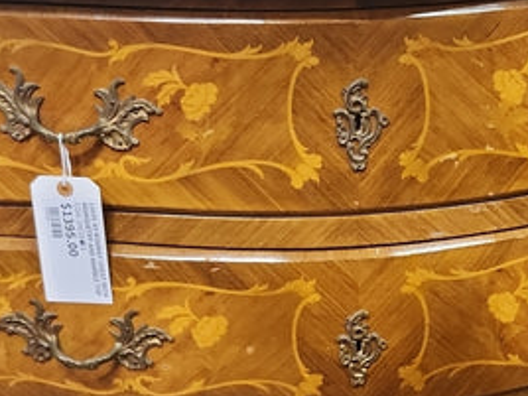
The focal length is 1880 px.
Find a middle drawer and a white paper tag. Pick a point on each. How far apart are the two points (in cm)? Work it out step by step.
Middle drawer: at (331, 314), depth ≈ 186.9 cm
White paper tag: at (71, 241), depth ≈ 182.5 cm
Offset across the image ≈ 26.2 cm
Depth offset = 186.9 − 182.5 = 4.4 cm
Total distance = √(offset across the image² + depth offset²) = √(26.2² + 4.4²) = 26.6 cm
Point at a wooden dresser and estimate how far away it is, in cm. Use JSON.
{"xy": [310, 213], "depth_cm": 182.7}
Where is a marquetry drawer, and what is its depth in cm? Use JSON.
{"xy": [320, 99], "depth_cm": 177.3}
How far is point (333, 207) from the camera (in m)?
1.824
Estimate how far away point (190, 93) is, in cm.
176.5
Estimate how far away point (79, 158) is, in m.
1.798
